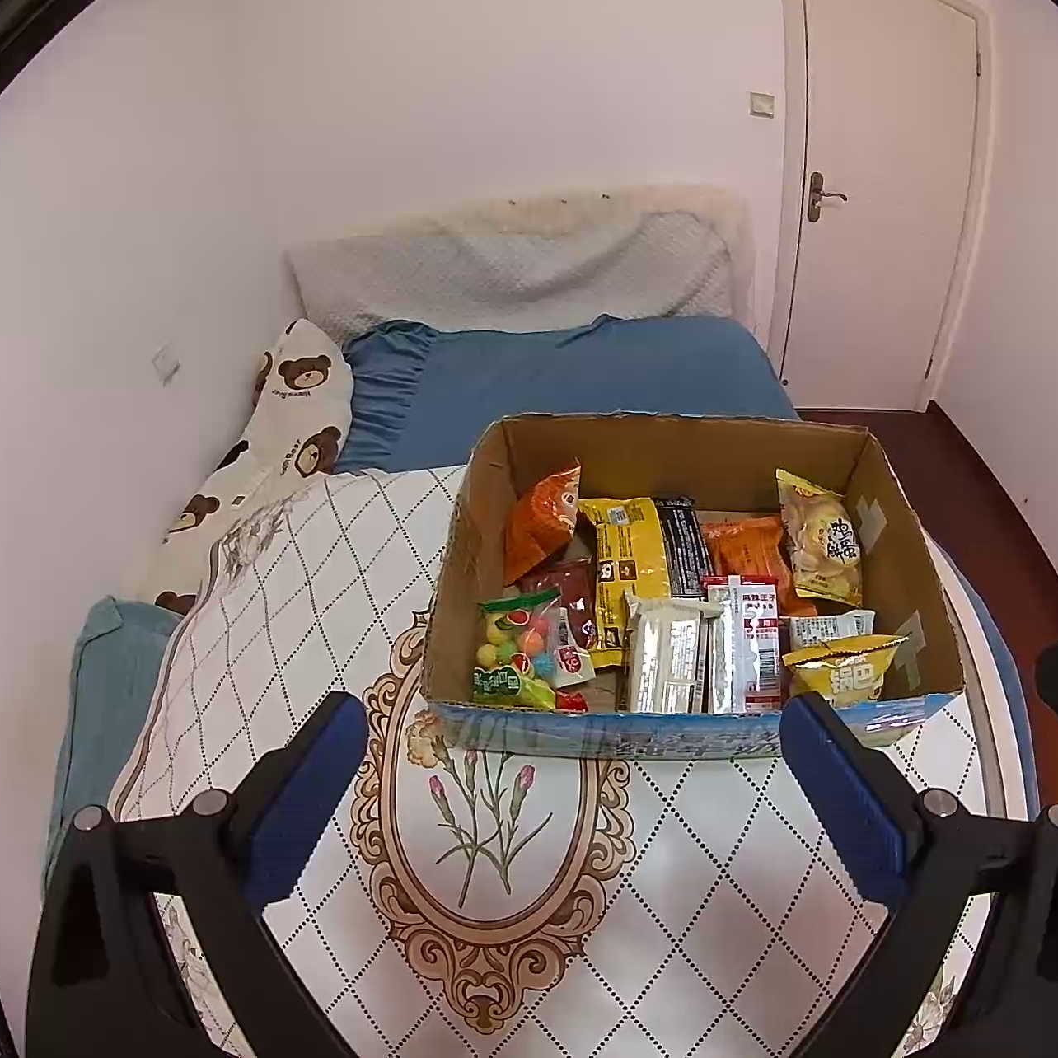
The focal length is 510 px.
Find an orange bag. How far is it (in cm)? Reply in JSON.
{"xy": [538, 523], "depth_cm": 39.7}
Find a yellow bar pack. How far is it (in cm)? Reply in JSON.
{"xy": [625, 554], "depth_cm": 40.0}
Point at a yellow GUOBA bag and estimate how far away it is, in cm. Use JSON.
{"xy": [844, 666], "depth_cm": 31.6}
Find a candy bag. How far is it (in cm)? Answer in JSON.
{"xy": [514, 646], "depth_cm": 34.2}
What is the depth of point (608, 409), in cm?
126.1
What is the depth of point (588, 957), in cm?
25.3
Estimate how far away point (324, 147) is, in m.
1.075
